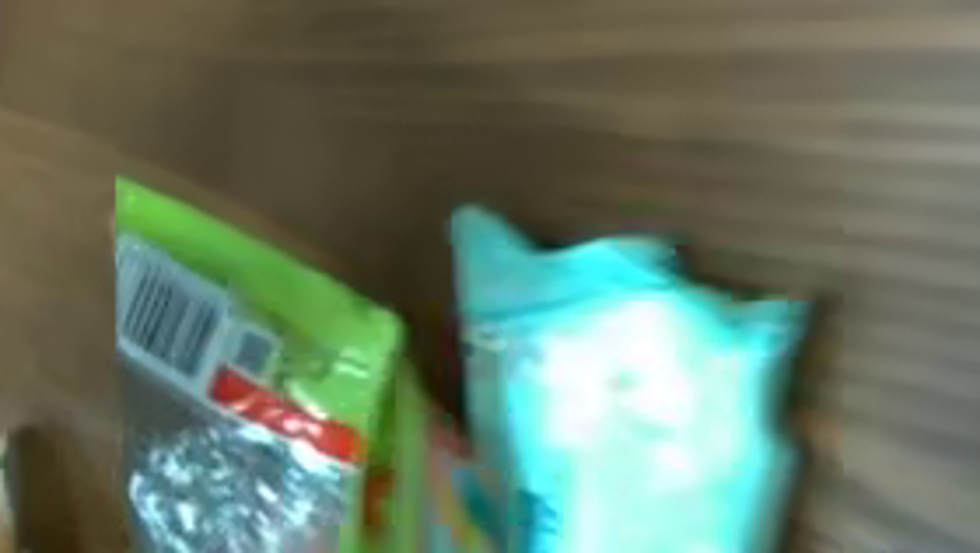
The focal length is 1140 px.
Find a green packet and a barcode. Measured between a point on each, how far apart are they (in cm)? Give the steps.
Green packet: at (306, 495), depth ≈ 23.7 cm
Barcode: at (166, 302), depth ≈ 25.4 cm
Difference in the image plane ≈ 5.0 cm
Depth difference = 25.4 - 23.7 = 1.7 cm
Straight-line distance = sqrt(difference in the image plane^2 + depth difference^2) = sqrt(5.0^2 + 1.7^2) = 5.3 cm
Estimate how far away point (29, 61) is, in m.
0.437
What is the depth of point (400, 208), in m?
0.302
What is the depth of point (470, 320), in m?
0.240
